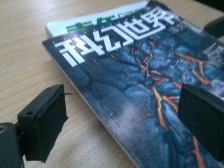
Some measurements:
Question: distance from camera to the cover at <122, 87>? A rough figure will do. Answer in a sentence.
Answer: The cover at <122, 87> is at a depth of 5 inches.

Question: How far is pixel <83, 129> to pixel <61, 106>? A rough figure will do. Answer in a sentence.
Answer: The direct distance between pixel <83, 129> and pixel <61, 106> works out to 2 inches.

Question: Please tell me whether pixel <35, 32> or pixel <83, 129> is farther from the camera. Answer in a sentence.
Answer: Of the pair pixel <35, 32> and pixel <83, 129>, the one farther out is pixel <35, 32>.

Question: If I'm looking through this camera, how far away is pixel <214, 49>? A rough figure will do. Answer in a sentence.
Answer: The z-distance from the camera to pixel <214, 49> is 7 inches.

